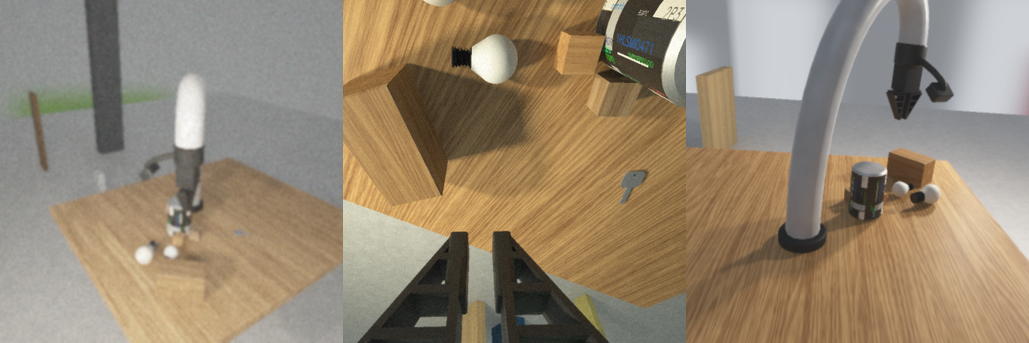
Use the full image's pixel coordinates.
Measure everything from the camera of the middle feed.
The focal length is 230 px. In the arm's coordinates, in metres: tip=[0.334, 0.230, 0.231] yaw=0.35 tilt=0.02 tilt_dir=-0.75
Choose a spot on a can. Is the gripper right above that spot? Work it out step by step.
Can: at (648, 42)
Where the gripper would land: (477, 106)
Offset right in the picture: about 0.105 m
Offset up in the picture: about 0.069 m
Picture right, in the arm's axes = (cos(yaw), sin(yaw)) = (cos(0.35), sin(0.35)) = (0.939, 0.343)
Picture up, in the arm's axes = (-sin(yaw), cos(yaw)) = (-0.343, 0.939)
Move = offset right * picture right + offset up * picture up = 0.105 * (0.939, 0.343) + 0.069 * (-0.343, 0.939) = (0.075, 0.101) m
Goal = tip + move = (0.334, 0.230) + (0.075, 0.101) = (0.409, 0.331) m
Length of the move = sqrt(0.075^2 + 0.101^2) = 0.126 m
Lined up (within 0.02 m)? 0.126 >= 0.02, so no
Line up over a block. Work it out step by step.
Block: at (389, 134)
Where the gripper would land: (477, 106)
Offset right in the picture: about -0.074 m
Offset up in the picture: about 0.002 m
Picture right, in the arm's axes = (cos(yaw), sin(yaw)) = (cos(0.35), sin(0.35)) = (0.939, 0.343)
Picture up, in the arm's axes = (-sin(yaw), cos(yaw)) = (-0.343, 0.939)
Move = offset right * picture right + offset up * picture up = -0.074 * (0.939, 0.343) + 0.002 * (-0.343, 0.939) = (-0.070, -0.024) m
Goal = tip + move = (0.334, 0.230) + (-0.070, -0.024) = (0.264, 0.206) m
Length of the move = sqrt((-0.070)^2 + (-0.024)^2) = 0.074 m
Lined up to begin with (within 0.02 m)? 0.074 >= 0.02, so no
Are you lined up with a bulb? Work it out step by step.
Bulb: at (488, 58)
Where the gripper would land: (477, 106)
Offset right in the picture: about 0.010 m
Offset up in the picture: about 0.052 m
Picture right, in the arm's axes = (cos(yaw), sin(yaw)) = (cos(0.35), sin(0.35)) = (0.939, 0.343)
Picture up, in the arm's axes = (-sin(yaw), cos(yaw)) = (-0.343, 0.939)
Move = offset right * picture right + offset up * picture up = 0.010 * (0.939, 0.343) + 0.052 * (-0.343, 0.939) = (-0.008, 0.052) m
Goal = tip + move = (0.334, 0.230) + (-0.008, 0.052) = (0.326, 0.282) m
Length of the move = sqrt((-0.008)^2 + 0.052^2) = 0.053 m
Lined up (within 0.02 m)? 0.053 >= 0.02, so no
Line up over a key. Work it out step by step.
Key: at (630, 182)
Where the gripper would land: (477, 106)
Offset right in the picture: about 0.211 m
Offset up in the picture: about -0.104 m
Picture right, in the arm's axes = (cos(yaw), sin(yaw)) = (cos(0.35), sin(0.35)) = (0.939, 0.343)
Picture up, in the arm's axes = (-sin(yaw), cos(yaw)) = (-0.343, 0.939)
Move = offset right * picture right + offset up * picture up = 0.211 * (0.939, 0.343) + (-0.104) * (-0.343, 0.939) = (0.234, -0.025) m
Goal = tip + move = (0.334, 0.230) + (0.234, -0.025) = (0.568, 0.205) m
Length of the move = sqrt(0.234^2 + (-0.025)^2) = 0.235 m
Lined up to begin with (within 0.02 m)? 0.235 >= 0.02, so no
